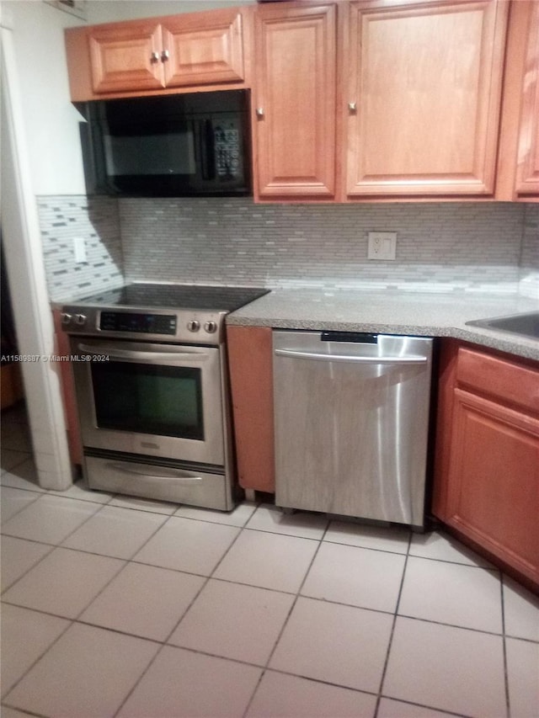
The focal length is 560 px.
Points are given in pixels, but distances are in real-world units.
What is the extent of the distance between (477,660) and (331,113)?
1.83m

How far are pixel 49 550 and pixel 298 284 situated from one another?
1.49 meters

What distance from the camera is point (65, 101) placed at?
2.29 meters

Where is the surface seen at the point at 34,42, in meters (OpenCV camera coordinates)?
(-0.89, -1.20, 2.12)

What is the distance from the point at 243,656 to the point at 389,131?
178cm

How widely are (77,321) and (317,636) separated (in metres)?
1.47

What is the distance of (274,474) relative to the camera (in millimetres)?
2227

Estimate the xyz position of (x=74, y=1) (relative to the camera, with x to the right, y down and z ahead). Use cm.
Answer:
(-80, -148, 231)

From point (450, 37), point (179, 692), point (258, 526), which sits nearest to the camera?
point (179, 692)

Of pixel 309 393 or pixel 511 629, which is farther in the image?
pixel 309 393

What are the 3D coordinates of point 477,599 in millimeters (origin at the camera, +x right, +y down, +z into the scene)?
(660, 766, 1778)

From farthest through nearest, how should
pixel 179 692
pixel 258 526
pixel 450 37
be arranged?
pixel 258 526 → pixel 450 37 → pixel 179 692

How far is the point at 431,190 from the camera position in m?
2.02

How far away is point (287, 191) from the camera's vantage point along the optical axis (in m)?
2.16

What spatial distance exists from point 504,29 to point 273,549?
193cm

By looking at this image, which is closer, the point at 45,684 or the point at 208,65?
the point at 45,684

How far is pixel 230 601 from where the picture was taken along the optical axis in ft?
5.93

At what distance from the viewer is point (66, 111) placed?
2.30m

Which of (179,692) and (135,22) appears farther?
(135,22)

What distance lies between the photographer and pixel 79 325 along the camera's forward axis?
2252 mm

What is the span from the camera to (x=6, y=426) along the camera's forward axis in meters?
3.19

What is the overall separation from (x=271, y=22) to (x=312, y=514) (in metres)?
1.87

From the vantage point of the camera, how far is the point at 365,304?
2199mm
